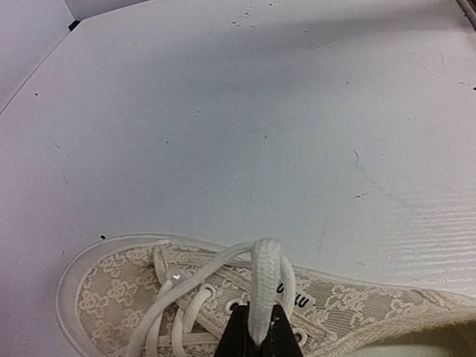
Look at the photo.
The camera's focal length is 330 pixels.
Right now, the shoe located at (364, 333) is 4.0 centimetres from the gripper tips.
